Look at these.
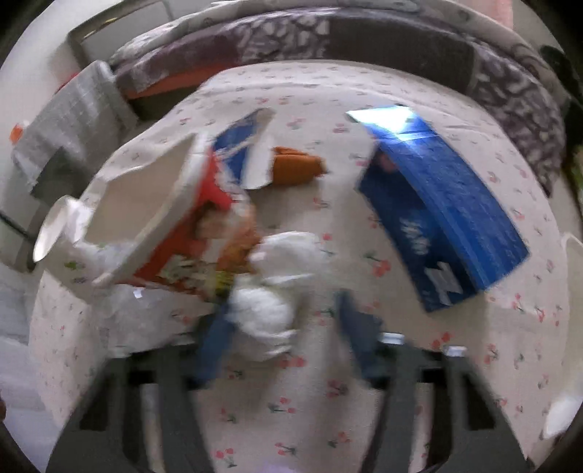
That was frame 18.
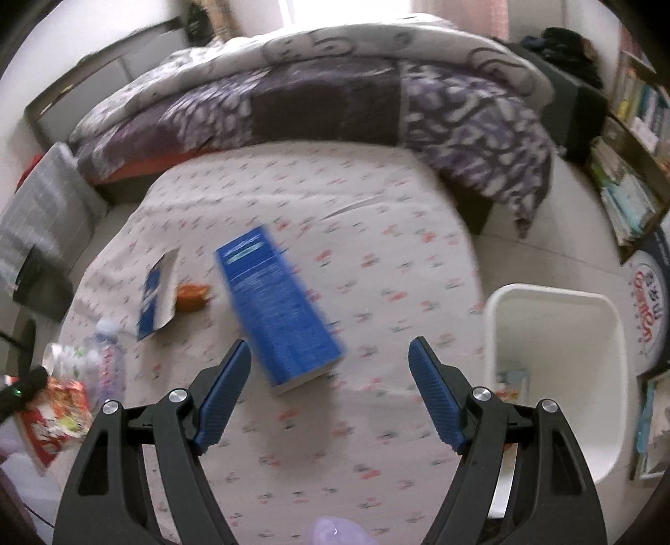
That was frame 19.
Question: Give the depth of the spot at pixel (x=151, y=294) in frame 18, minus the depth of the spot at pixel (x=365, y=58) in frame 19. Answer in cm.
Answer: -20.6

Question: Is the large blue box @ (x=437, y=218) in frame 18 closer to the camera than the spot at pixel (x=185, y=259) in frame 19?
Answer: Yes

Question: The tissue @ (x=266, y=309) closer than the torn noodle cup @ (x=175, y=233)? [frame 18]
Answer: No

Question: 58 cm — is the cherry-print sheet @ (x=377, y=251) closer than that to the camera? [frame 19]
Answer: Yes

